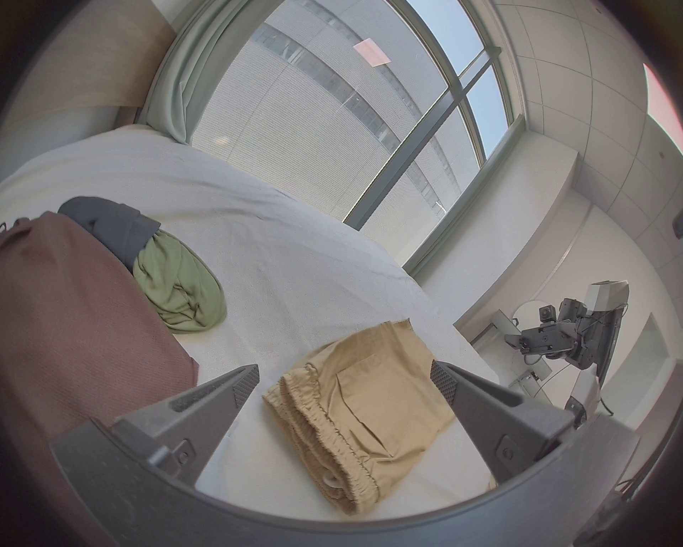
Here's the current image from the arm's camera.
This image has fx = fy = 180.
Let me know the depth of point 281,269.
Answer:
The depth is 37.1 cm.
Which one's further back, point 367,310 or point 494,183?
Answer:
Point 494,183 lies farther out.
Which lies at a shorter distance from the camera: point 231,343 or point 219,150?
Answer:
That's point 231,343.
